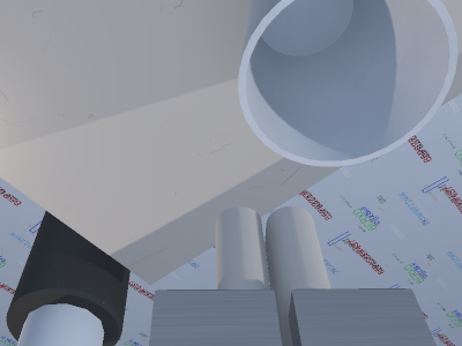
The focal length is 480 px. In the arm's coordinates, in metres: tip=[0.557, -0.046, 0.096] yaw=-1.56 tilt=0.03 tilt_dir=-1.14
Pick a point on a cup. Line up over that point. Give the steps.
Cup: at (342, 59)
Where the gripper would land: (223, 6)
Error right in the picture ~ 0.063 m
Error up in the picture ~ -0.024 m
Picture right, in the arm's axes = (cos(yaw), sin(yaw)) = (cos(-1.56), sin(-1.56)) = (0.011, -1.000)
Picture up, in the arm's axes = (-sin(yaw), cos(yaw)) = (1.000, 0.011)
Move = error right * picture right + error up * picture up = 0.063 * (0.011, -1.000) + (-0.024) * (1.000, 0.011) = (-0.023, -0.063) m
Target = tip + move = (0.557, -0.046) + (-0.023, -0.063) = (0.534, -0.109) m
Distance to move = sqrt((-0.023)**2 + (-0.063)**2) = 0.067 m
Lined up before moving (within 0.02 m)? 0.067 >= 0.02, so no
